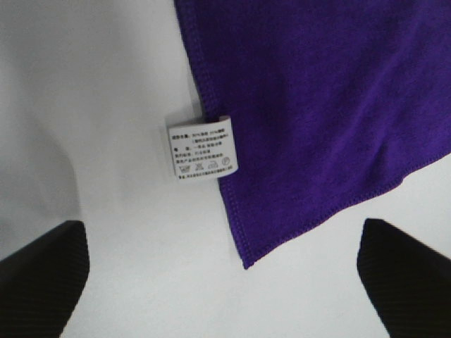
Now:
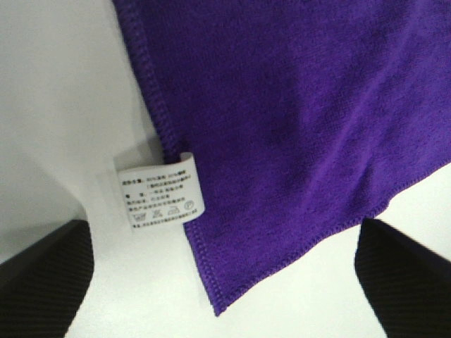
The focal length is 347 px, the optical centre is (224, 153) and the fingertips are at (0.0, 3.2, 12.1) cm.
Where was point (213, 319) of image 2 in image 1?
[241, 273]
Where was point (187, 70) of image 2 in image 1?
[226, 44]
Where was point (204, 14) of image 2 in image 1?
out of view
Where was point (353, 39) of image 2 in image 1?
[368, 26]
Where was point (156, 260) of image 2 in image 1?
[195, 211]
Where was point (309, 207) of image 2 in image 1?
[329, 178]
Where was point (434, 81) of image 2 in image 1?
[443, 68]
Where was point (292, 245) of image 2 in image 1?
[313, 212]
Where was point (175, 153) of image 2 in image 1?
[215, 116]
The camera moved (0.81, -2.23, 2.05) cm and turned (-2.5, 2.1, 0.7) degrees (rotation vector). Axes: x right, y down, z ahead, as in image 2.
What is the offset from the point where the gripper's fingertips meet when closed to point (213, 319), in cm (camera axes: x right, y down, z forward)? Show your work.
In image 1: (241, 273)
Lens distortion: small
Corrected for the turn = (241, 273) rotated by (2.5, -2.1, -0.7) degrees = (229, 256)
Parallax in y = 256 - 319 = -63 px
Pixels from centre = 256 - 153 = 103 px
Depth = (focal length * move down - pixels from centre * move ahead) / parallax = (347 * (-2.23) - 103 * 2.05) / (-63) = (-773.81 - 211.15) / (-63) = -984.96 / (-63) = 15.6 cm
Right of the camera = (x - centre x) * depth / focal length = (213 - 224) * 15.6 / 347 = -0.5 cm
Down from the camera = (y - centre y) * depth / focal length = (319 - 153) * 15.6 / 347 = 7.5 cm
Offset = (right, down, depth) - fingertips = (-0.5, 7.5, 15.6) - (0.0, 3.2, 12.1) = (-0.5, 4.3, 3.5) cm
If I closed now, would that point be between the fingertips? no
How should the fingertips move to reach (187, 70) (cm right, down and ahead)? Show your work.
In image 1: (226, 44)
Lens distortion: small
Corrected for the turn = (226, 44) rotated by (2.5, -2.1, -0.7) degrees = (212, 27)
Parallax in y = 27 - 70 = -43 px
Pixels from centre = 27 - 153 = -126 px
Depth = (focal length * move down - pixels from centre * move ahead) / parallax = (347 * (-2.23) - (-126) * 2.05) / (-43) = (-773.81 - (-258.3)) / (-43) = -515.51 / (-43) = 12.0 cm
Right of the camera = (x - centre x) * depth / focal length = (187 - 224) * 12.0 / 347 = -1.3 cm
Down from the camera = (y - centre y) * depth / focal length = (70 - 153) * 12.0 / 347 = -2.9 cm
Offset = (right, down, depth) - fingertips = (-1.3, -2.9, 12.0) - (0.0, 3.2, 12.1) = (-1.3, -6.1, -0.1) cm
If I closed now, would that point be between the fingertips? no
